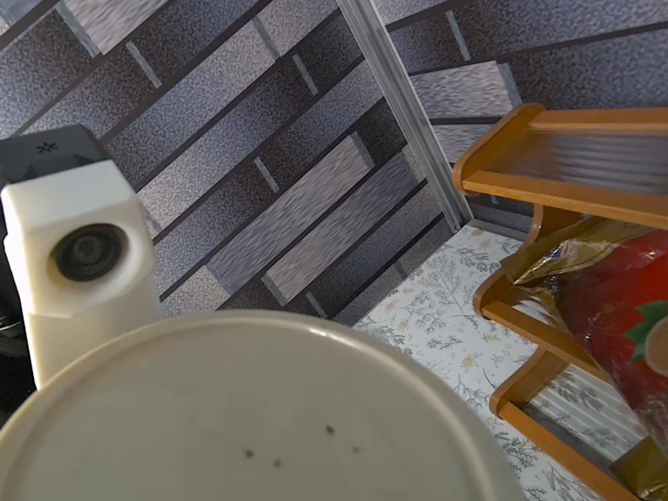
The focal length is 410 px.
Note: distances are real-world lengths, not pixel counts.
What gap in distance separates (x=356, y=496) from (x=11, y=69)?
2.270 feet

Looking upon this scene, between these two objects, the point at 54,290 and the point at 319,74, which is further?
the point at 319,74

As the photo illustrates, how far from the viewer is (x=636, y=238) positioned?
1.314 feet

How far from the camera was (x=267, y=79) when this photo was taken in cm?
68.9

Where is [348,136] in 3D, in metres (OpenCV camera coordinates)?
(0.020, -0.198, 0.790)

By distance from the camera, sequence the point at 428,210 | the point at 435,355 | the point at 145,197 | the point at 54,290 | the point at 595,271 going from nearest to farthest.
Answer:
the point at 54,290, the point at 595,271, the point at 145,197, the point at 435,355, the point at 428,210

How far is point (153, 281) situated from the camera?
4.29 inches

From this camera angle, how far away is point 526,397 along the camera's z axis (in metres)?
0.572

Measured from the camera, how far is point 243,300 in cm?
77.2

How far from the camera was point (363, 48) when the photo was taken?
0.755m

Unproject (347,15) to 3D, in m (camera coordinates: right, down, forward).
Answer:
(0.015, -0.374, 0.726)

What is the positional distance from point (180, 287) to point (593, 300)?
1.884ft

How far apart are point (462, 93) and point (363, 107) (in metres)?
0.164

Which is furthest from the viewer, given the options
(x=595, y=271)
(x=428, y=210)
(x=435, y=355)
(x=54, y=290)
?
(x=428, y=210)

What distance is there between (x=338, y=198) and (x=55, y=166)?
72.0 centimetres

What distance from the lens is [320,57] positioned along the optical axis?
0.725m

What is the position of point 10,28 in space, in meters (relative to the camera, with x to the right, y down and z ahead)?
(-0.451, -0.293, 0.490)

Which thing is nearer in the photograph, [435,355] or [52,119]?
[52,119]

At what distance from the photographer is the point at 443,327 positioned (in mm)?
726

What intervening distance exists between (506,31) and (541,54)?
0.165ft

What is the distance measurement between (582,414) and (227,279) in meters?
0.527

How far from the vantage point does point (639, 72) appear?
1.684ft

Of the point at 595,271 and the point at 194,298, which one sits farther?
the point at 194,298
